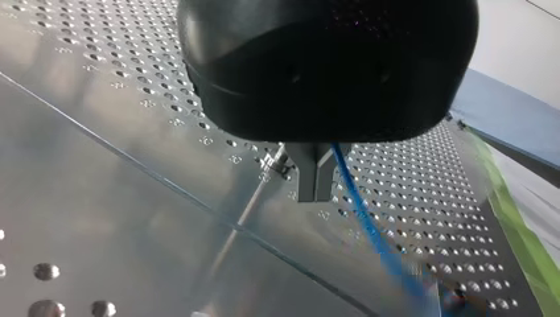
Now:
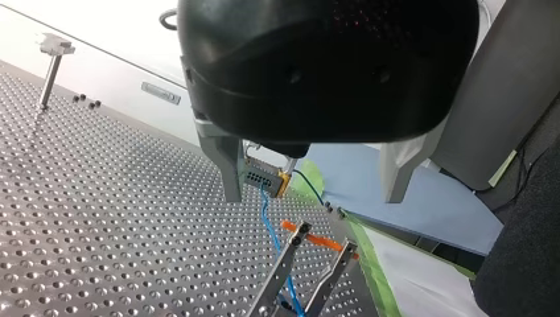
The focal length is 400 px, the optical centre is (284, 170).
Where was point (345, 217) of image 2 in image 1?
[465, 127]
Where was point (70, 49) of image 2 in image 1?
out of view
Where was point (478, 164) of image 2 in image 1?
out of view
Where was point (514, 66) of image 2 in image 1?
out of view
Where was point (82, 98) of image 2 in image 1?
out of view
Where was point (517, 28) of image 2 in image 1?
out of view
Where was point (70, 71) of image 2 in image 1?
out of view
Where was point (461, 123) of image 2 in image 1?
out of view
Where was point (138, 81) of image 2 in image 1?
out of view
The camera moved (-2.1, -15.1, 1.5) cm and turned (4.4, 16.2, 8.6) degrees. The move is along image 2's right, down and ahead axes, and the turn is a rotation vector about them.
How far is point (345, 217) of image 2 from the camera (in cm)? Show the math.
Match in image 1: (465, 127)
Lens distortion: small
Without the rotation = (465, 127) rotated by (-4.4, -16.2, -8.6) degrees = (336, 144)
Shift in y = 144 - 217 = -73 px
Pixels from centre = 144 - 170 = -26 px
Depth = (focal length * move down - pixels from centre * move ahead) / shift = (400 * (-15.1) - (-26) * 1.5) / (-73) = (-6040 - (-39)) / (-73) = -6001 / (-73) = 82.2 cm
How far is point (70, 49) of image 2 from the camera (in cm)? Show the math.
Match in image 1: out of view, so can't triangulate
Estimated depth: about 58.6 cm
